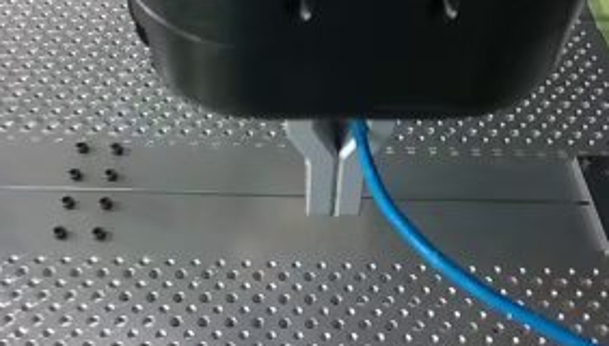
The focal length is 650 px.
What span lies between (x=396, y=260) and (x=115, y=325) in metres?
0.221

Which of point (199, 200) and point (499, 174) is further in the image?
point (499, 174)

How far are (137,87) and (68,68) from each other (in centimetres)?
7.4

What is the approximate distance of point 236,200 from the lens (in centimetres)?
55.6

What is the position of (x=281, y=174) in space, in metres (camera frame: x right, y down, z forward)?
(-0.020, 0.001, 0.577)

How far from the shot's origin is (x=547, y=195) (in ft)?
1.916

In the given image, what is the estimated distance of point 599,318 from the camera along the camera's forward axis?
510mm

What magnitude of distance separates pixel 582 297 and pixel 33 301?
1.374 ft

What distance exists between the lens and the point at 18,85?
2.042 ft

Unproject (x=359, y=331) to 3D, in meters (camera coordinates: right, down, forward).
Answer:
(0.041, 0.117, 0.487)

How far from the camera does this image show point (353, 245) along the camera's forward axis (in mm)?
535

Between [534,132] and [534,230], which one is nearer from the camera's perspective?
[534,230]

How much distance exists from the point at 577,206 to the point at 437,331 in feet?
0.607

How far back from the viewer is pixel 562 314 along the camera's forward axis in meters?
0.511

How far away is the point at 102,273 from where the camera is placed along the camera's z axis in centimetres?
50.5

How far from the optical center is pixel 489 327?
1.635ft

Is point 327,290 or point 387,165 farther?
point 387,165
